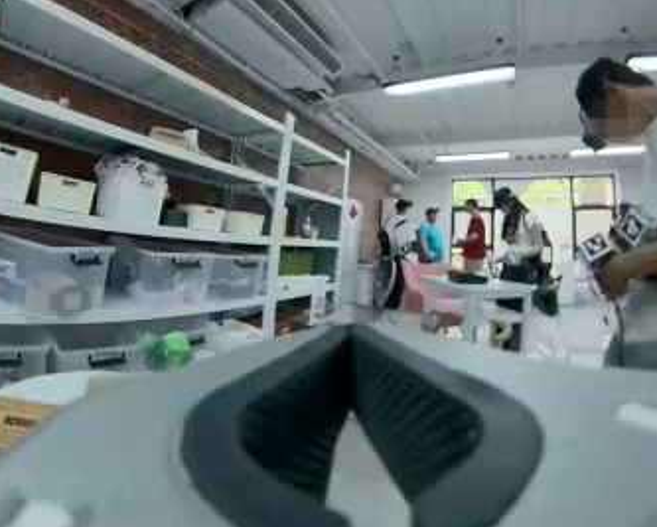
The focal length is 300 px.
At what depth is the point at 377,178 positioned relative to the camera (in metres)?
5.409

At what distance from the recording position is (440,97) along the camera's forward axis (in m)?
3.202

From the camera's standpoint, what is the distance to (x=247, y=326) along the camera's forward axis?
6.931 feet

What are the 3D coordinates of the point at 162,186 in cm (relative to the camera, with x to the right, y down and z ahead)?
(-86.2, -36.0, 139.8)

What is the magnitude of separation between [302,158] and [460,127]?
2.804 meters

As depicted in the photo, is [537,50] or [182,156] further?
[537,50]

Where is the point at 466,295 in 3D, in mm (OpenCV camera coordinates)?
(935, 246, 1975)

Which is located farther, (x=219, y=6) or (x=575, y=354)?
(x=575, y=354)

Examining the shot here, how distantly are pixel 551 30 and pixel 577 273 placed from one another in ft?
16.065

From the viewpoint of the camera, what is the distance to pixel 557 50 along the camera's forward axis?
180.5 cm

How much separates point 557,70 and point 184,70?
330.1cm

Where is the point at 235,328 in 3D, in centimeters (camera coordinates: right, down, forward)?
(-63.6, 46.6, 208.7)

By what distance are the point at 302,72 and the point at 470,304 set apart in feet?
7.907

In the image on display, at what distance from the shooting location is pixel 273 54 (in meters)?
2.079

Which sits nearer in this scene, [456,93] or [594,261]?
[594,261]

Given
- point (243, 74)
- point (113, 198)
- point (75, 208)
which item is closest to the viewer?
point (75, 208)

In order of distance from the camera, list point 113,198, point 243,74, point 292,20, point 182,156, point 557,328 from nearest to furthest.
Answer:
point 113,198
point 182,156
point 292,20
point 243,74
point 557,328

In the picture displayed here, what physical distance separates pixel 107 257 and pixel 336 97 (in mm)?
2810

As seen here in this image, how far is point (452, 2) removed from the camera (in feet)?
5.233

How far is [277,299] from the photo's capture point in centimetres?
230.0

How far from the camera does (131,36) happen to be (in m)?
1.483

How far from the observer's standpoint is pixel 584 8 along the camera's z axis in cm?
129.1

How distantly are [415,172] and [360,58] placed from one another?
3899 mm
